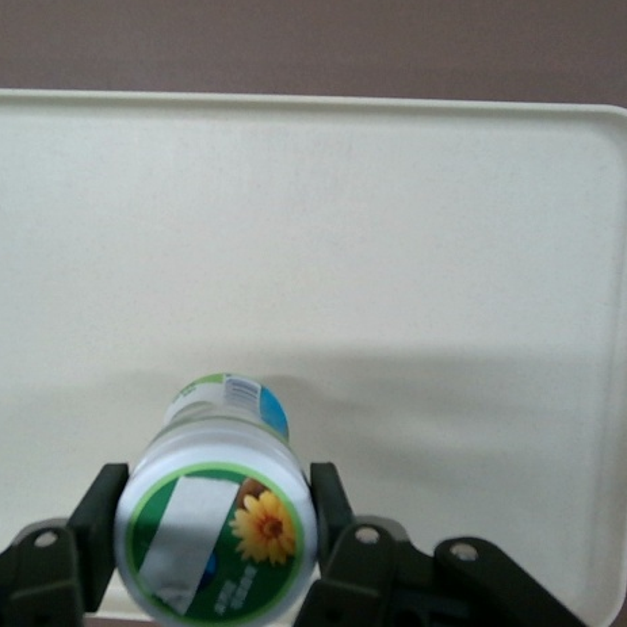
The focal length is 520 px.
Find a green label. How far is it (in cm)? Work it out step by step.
Position in the image: (249, 572)
Edges: (127, 543), (302, 543)
Span in pixels = 302 - 127 = 175 px
Physical span ≈ 4.4 cm
Depth = focal length * physical span / span in pixels = 520 * 4.4 / 175 = 13.1 cm
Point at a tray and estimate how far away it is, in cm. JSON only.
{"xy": [432, 271], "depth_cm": 26.1}
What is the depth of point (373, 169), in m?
0.26
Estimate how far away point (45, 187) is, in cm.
26.7
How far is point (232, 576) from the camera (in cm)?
13.3
